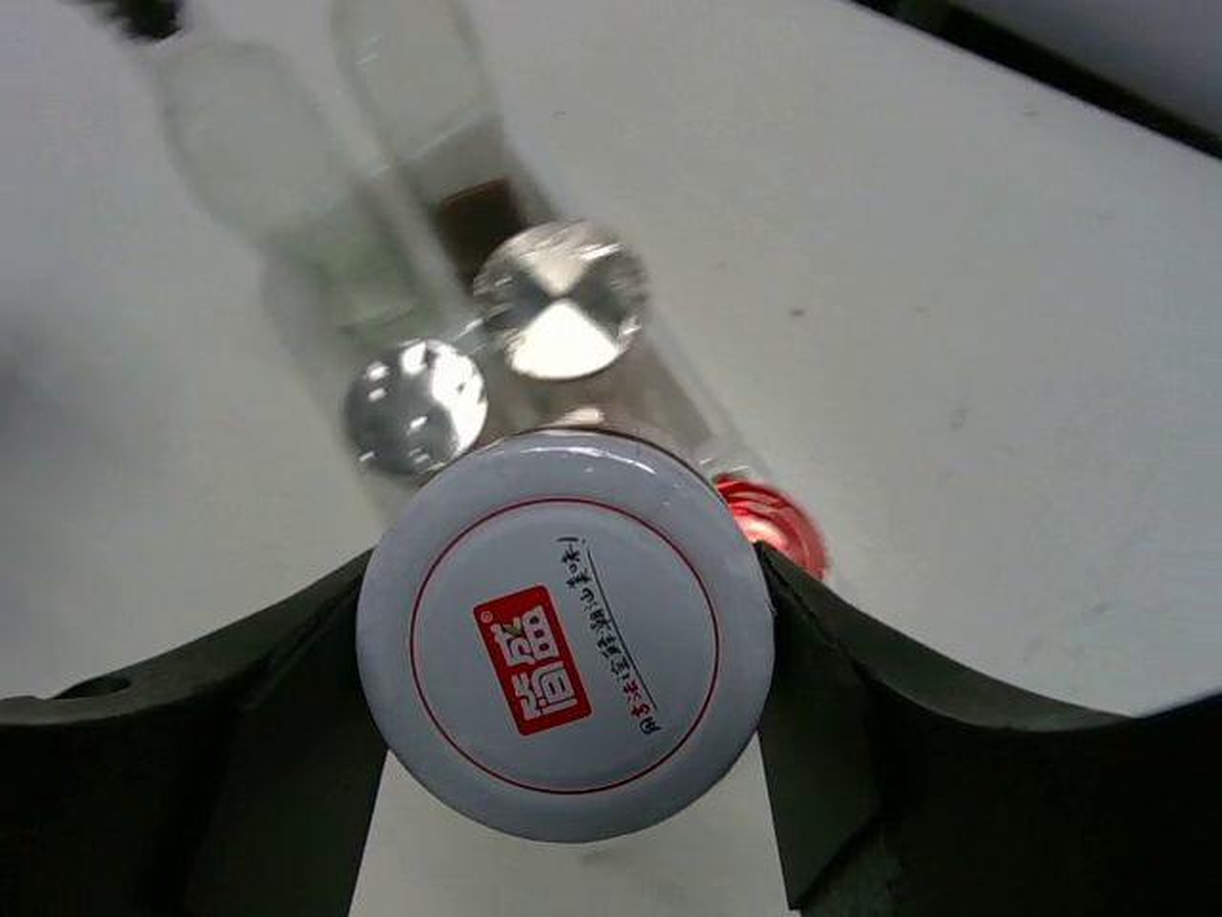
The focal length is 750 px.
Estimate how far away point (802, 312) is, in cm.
45.1
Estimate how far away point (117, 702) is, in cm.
6.7
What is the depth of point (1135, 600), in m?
0.403
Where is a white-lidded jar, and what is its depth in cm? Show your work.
Location: (566, 612)
Opposite edges: (474, 453), (657, 821)
Apparent size = √((657 − 474)² + (821 − 453)²) = 411 px
Real size ≈ 5.8 cm
Distance from the camera = focal length × real size ÷ apparent size = 750 × 5.8 ÷ 411 = 10.6 cm
